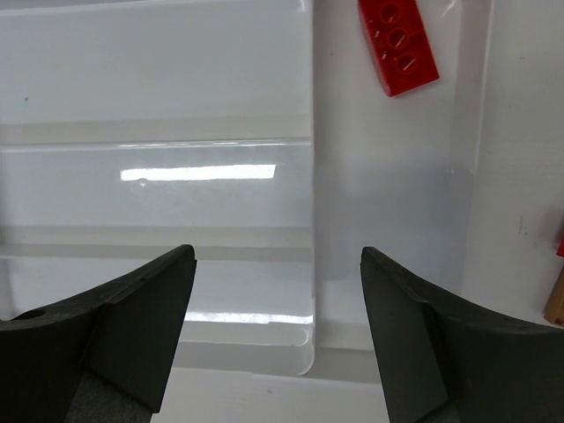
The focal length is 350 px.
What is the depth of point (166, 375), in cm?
11.6
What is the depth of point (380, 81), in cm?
23.4
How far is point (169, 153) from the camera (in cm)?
25.7
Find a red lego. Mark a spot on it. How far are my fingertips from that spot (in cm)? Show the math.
Where the fingertips would meet: pixel (276, 253), depth ≈ 14.9 cm
Red lego: pixel (392, 24), depth ≈ 20.8 cm
Forward = object depth - fingertip depth = 20.8 - 14.9 = 5.9 cm
Right of the fingertips ≈ 6.8 cm
Down from the fingertips ≈ -13.1 cm
Straight-line distance = sqrt(forward^2 + right^2 + down^2) = sqrt(5.9^2 + 6.8^2 + (-13.1)^2) = 15.9 cm
